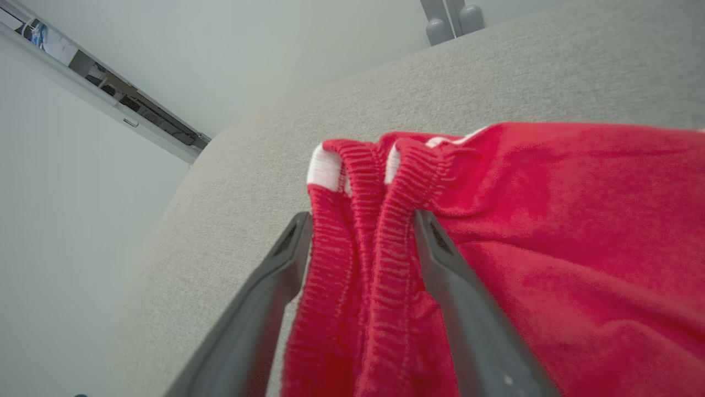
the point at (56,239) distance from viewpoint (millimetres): 626
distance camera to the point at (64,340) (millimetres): 619
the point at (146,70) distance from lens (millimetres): 847
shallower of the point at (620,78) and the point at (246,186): point at (620,78)
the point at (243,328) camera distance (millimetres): 63
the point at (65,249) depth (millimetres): 638
